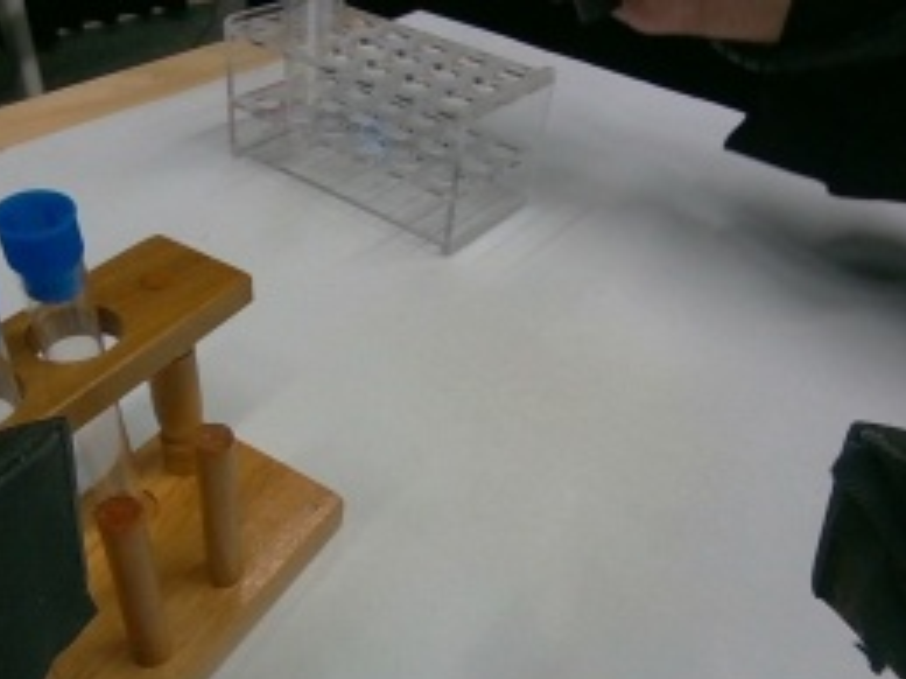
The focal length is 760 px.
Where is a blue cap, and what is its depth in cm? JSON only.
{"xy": [36, 218], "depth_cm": 15.5}
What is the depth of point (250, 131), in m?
0.456
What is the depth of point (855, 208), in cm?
44.8
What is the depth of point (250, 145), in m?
0.441
